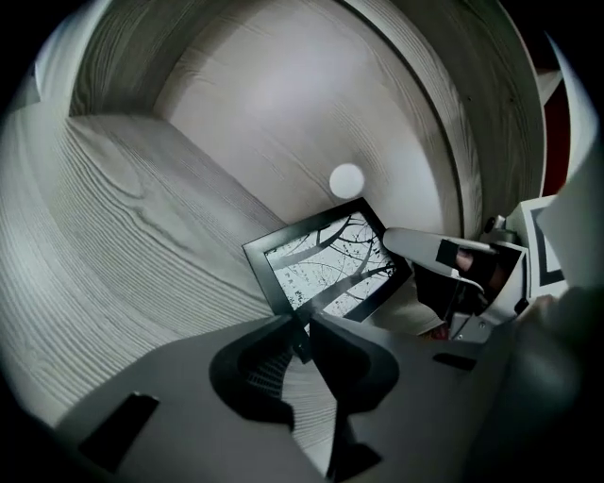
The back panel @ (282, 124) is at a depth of 14.3 cm.
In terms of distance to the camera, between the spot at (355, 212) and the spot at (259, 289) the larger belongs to the spot at (355, 212).
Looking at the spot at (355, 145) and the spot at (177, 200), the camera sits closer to the spot at (177, 200).
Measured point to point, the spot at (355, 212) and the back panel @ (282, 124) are 13.9 cm apart.
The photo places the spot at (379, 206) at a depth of 20.4 cm.
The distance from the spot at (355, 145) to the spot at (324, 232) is 12.6 cm.
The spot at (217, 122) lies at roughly 13.5 cm from the camera.
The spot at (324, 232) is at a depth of 13.4 cm.
